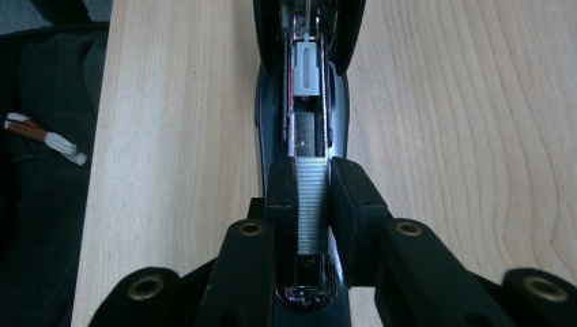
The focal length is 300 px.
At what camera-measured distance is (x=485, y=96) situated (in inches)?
7.14

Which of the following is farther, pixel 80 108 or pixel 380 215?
pixel 80 108

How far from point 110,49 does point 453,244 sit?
0.238 m

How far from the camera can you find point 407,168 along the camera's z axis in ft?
0.555

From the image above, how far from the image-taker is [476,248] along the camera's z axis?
157mm

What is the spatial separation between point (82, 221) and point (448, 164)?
280mm

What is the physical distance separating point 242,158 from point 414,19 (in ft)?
0.483

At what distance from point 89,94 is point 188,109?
0.149m

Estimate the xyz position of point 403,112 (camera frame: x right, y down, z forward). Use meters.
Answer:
(0.070, -0.031, 0.179)

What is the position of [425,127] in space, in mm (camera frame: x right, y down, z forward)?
(82, -21, 176)

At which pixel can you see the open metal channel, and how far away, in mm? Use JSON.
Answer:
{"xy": [305, 128], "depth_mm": 136}

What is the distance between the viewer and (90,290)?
152 mm

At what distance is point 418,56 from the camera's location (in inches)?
7.45

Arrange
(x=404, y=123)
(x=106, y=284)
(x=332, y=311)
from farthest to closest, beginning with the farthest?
(x=404, y=123) > (x=106, y=284) > (x=332, y=311)

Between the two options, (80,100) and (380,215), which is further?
(80,100)

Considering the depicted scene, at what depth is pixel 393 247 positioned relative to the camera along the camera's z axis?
6.4 cm

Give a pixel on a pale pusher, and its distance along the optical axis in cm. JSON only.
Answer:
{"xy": [306, 67], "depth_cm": 13.8}

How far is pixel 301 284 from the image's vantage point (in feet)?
0.346

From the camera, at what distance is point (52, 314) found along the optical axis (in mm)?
214
